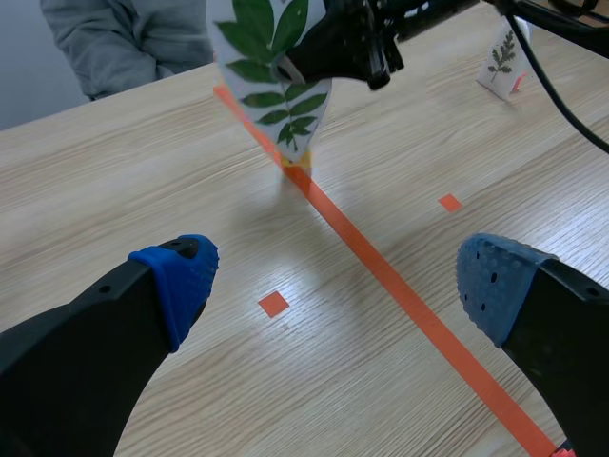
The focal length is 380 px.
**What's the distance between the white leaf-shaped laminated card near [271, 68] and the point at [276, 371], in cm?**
23.6

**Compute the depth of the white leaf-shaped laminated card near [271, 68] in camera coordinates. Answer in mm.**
284

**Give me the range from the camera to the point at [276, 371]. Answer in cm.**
29.6

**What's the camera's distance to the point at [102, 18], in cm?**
66.0

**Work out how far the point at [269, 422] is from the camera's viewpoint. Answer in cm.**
27.5

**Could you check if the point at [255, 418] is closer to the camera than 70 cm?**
Yes

